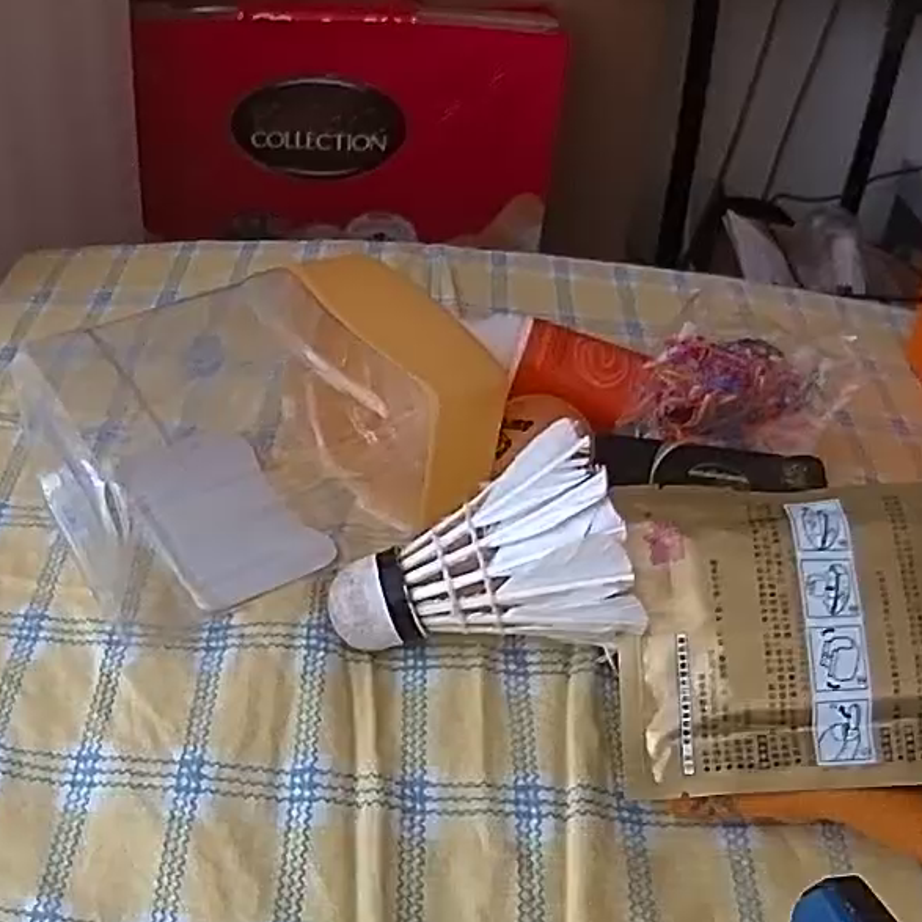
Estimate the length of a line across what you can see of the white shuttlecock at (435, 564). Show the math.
Physical size ≈ 8.6 cm
Opposite edges: (328, 590), (621, 520)
Size in pixels = √((621 − 328)² + (590 − 520)²) = 301 px
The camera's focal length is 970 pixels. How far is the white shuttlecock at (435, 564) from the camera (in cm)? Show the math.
Distance = focal length × physical size / size in pixels = 970 × 8.6 / 301 = 27.7 cm
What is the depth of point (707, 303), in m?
0.422
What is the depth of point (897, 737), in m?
0.234
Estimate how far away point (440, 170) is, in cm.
62.4
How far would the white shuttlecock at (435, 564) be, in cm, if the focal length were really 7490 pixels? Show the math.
Distance = focal length × physical size / size in pixels = 7490 × 8.6 / 301 = 214.0 cm
